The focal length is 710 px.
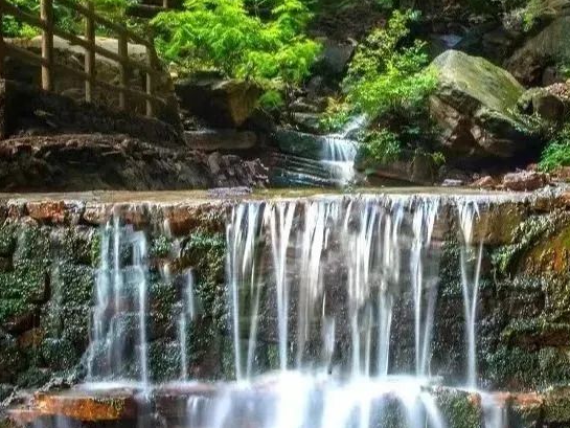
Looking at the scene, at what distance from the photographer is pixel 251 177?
10476 millimetres

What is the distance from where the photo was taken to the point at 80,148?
7249 mm

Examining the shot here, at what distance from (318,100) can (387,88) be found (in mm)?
3444

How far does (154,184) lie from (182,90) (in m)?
4.27

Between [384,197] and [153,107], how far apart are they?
6.10 m

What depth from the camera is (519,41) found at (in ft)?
49.3

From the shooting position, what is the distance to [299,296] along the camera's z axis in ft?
16.2

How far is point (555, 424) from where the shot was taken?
4.30 m

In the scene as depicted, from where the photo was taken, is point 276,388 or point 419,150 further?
point 419,150

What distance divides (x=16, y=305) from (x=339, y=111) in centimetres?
954

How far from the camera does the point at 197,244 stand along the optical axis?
498 centimetres

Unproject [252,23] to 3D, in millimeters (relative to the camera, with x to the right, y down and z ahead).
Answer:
(-615, -3614, 13322)

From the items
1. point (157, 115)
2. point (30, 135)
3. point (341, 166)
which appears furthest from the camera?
point (341, 166)

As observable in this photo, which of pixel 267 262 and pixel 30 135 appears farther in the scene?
pixel 30 135

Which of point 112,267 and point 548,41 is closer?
point 112,267

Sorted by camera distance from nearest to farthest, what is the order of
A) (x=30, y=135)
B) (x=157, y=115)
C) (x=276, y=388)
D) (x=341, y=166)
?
(x=276, y=388) → (x=30, y=135) → (x=157, y=115) → (x=341, y=166)

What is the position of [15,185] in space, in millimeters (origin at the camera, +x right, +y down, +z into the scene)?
(-2540, -266, 6577)

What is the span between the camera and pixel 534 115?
1108 centimetres

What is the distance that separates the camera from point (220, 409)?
4540mm

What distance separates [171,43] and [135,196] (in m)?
7.98

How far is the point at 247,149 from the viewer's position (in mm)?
12307

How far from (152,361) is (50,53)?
167 inches

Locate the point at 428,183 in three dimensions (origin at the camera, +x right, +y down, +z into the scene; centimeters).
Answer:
(233, -49, 1151)
